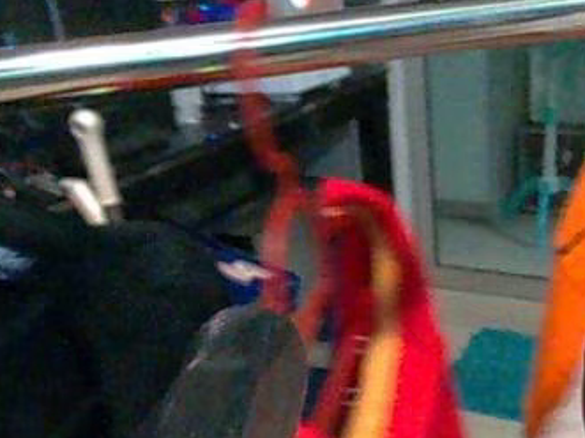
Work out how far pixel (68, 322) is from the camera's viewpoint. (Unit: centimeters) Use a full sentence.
The depth of pixel (68, 322) is 29.9 centimeters.
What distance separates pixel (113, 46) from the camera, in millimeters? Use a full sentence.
Pixel (113, 46) has a depth from the camera of 260 millimeters.
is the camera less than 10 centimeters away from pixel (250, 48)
nope
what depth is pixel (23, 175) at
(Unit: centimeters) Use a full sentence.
Pixel (23, 175) sits 96.5 centimeters from the camera.
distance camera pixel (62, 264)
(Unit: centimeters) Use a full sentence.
From the viewpoint of this photo, pixel (62, 264) is 29.8 centimeters away.
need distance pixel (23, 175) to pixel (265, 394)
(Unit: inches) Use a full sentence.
The distance separating pixel (23, 175) and pixel (265, 394) is roughly 37.4 inches.
